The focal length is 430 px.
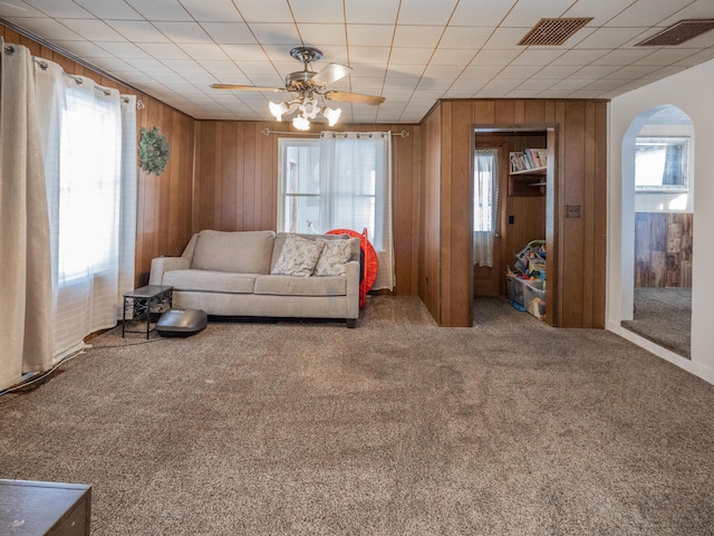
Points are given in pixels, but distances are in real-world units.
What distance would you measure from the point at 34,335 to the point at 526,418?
3.23 meters

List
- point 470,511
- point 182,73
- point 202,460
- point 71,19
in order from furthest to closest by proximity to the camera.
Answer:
point 182,73 > point 71,19 > point 202,460 > point 470,511

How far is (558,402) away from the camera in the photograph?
2.62 meters

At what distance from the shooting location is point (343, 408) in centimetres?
252

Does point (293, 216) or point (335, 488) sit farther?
point (293, 216)

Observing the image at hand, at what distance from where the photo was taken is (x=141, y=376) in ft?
9.78

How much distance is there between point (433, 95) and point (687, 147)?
464cm

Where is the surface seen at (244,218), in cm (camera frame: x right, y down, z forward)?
(-155, -69, 595)

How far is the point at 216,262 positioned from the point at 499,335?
3.21 meters

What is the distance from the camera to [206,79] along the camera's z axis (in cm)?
402

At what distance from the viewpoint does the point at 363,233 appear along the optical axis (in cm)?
570

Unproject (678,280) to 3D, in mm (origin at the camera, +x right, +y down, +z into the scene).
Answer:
(4791, 191, 6398)

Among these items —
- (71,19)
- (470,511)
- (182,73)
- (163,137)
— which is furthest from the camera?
(163,137)

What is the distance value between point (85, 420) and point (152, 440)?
50cm

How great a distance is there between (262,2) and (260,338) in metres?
2.67

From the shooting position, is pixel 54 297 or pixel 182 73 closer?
pixel 54 297

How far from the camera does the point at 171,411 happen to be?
245cm

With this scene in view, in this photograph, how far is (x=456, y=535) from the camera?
1.50m

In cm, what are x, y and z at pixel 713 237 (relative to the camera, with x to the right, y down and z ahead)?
(260, -22, 314)

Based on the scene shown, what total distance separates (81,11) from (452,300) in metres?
3.81

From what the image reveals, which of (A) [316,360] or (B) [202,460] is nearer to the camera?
(B) [202,460]

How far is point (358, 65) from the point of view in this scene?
138 inches

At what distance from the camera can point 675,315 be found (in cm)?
460
